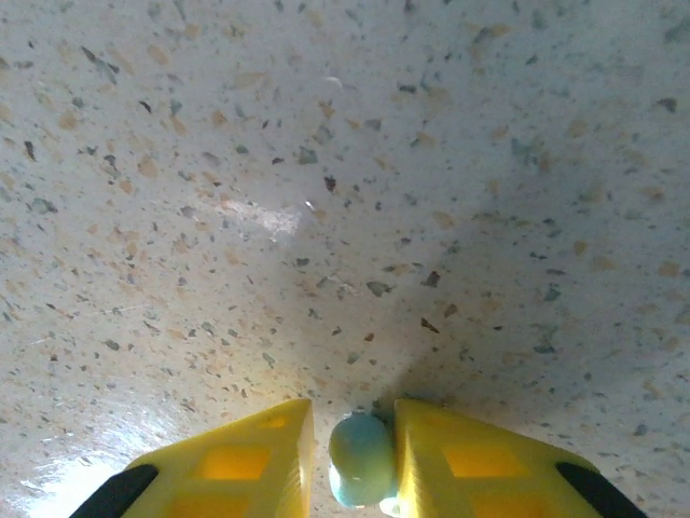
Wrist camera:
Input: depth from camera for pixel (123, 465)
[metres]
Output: Roughly 0.133m from the viewpoint.
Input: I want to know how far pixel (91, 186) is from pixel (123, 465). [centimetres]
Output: approx 9.7cm
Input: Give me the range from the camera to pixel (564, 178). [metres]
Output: 0.060m from the camera.
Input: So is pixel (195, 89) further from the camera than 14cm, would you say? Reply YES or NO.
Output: NO
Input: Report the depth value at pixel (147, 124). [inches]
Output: The depth is 2.8in.
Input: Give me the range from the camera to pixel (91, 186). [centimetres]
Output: Maybe 8.1cm.
